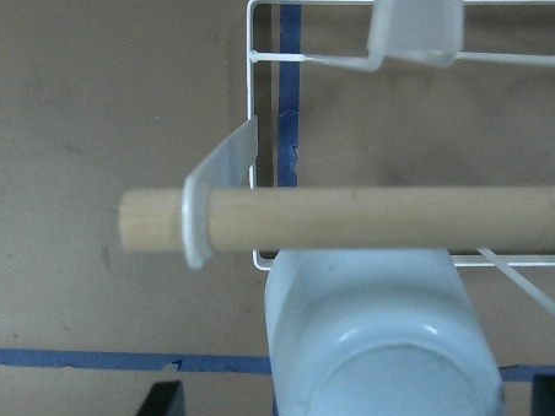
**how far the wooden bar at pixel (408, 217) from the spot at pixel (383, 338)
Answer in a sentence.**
They're about 3.6 cm apart.

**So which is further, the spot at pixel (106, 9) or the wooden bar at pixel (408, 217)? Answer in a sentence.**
The spot at pixel (106, 9) is more distant.

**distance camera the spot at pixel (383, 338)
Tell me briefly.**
Close to 13.7 cm.

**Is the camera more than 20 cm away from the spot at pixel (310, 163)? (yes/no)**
Yes

